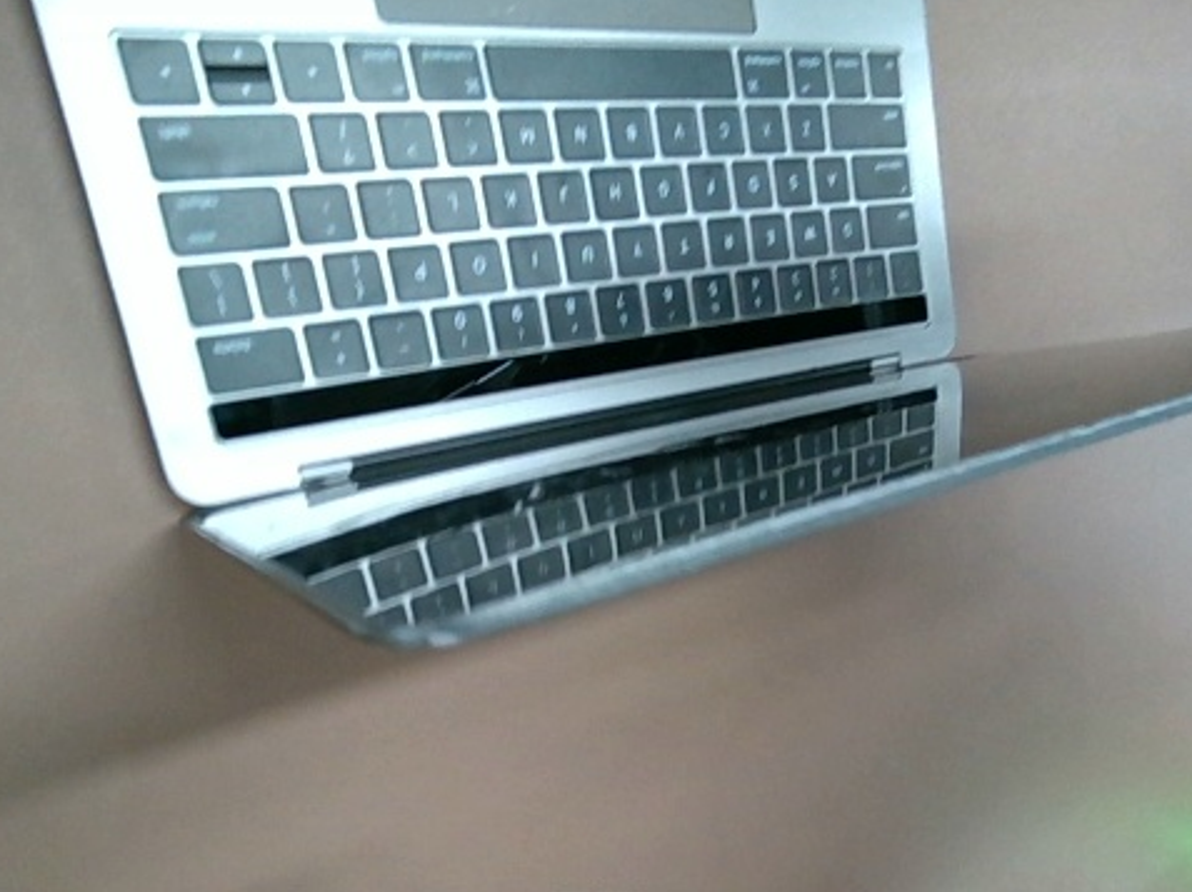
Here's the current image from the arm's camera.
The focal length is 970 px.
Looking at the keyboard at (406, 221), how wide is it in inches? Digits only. 4.0
